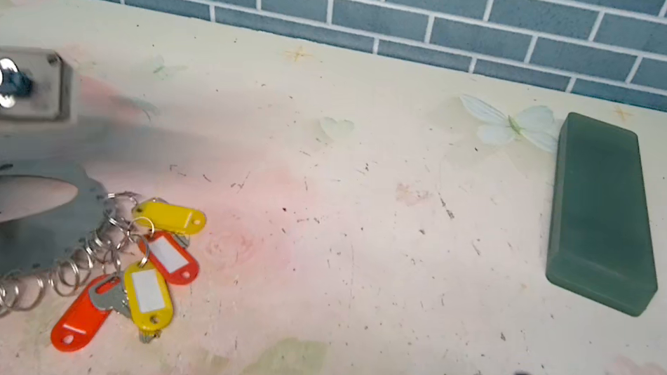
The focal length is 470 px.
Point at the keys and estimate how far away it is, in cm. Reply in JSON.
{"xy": [149, 265], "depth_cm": 31.2}
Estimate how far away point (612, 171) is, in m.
0.413
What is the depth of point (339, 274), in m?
0.327
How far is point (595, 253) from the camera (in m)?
0.338
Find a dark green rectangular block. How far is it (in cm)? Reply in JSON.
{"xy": [601, 214], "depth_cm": 36.9}
